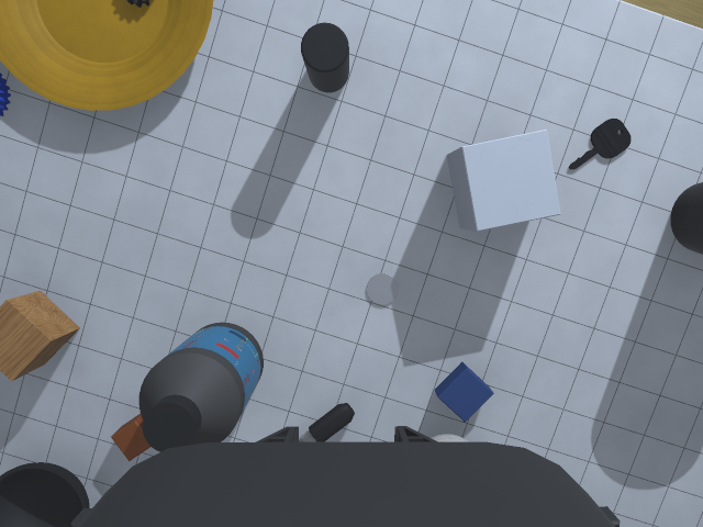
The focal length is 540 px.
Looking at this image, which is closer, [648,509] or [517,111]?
[517,111]

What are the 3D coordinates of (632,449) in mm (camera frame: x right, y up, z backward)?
(232, -154, -445)

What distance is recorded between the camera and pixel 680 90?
0.415m

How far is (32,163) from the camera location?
1.374ft

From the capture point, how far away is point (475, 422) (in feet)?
1.449

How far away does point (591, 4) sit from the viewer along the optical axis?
40.8cm

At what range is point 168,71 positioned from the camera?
39.7 cm

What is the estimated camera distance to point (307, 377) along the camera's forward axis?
437 mm

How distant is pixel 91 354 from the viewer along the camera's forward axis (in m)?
0.435

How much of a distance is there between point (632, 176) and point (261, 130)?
292 millimetres

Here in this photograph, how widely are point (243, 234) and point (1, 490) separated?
280mm

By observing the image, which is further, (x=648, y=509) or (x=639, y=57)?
(x=648, y=509)

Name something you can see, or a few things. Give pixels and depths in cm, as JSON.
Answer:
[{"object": "bottle", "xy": [200, 388], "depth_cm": 32.6}, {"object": "plug", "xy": [328, 424], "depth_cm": 42.8}, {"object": "block", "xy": [503, 181], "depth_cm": 36.4}, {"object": "cylinder", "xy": [326, 56], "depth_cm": 34.9}, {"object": "coin", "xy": [382, 289], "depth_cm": 42.8}, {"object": "cube", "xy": [31, 333], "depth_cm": 38.9}]

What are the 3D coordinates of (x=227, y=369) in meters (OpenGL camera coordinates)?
(-0.079, -0.068, -0.344)

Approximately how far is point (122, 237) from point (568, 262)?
0.355m

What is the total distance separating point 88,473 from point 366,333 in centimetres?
25.9

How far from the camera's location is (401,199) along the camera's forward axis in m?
0.423
